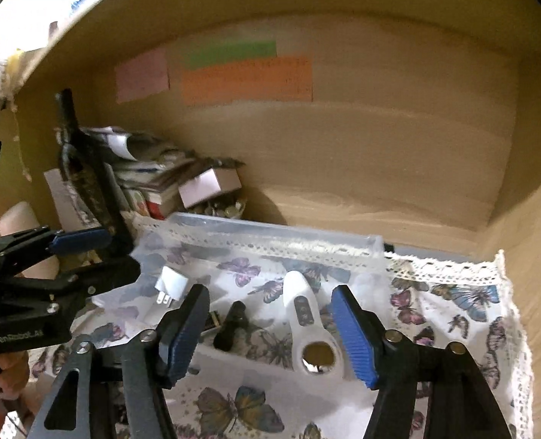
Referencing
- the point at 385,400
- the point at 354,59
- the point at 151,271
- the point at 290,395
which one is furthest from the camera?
the point at 151,271

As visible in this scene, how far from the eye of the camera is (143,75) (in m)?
0.310

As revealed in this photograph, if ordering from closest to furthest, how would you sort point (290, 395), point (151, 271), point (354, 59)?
point (290, 395), point (354, 59), point (151, 271)

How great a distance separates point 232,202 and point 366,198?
0.193m

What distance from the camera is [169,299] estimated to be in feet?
0.766

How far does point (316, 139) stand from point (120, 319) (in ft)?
1.098

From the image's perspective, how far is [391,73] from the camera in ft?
0.714

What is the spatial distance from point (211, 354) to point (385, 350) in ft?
0.576

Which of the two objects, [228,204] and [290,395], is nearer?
[290,395]

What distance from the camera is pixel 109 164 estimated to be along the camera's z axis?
10.86 inches

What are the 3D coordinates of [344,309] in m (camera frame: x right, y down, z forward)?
(0.032, 0.039, 0.094)

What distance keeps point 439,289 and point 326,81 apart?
0.971 ft

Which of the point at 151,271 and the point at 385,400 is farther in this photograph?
the point at 151,271

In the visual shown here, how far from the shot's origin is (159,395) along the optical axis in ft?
0.150

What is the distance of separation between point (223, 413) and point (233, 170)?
31.4 centimetres

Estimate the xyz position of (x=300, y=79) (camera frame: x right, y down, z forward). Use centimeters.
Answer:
(3.8, -18.0, 26.1)

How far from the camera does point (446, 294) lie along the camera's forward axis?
221 mm

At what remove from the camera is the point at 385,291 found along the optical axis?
0.785 feet

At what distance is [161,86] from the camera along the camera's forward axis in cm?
31.6

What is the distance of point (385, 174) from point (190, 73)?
0.321m

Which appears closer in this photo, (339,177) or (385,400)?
(385,400)

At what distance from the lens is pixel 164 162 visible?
301 millimetres

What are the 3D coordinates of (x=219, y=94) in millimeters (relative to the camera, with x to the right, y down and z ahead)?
(-73, -183, 303)
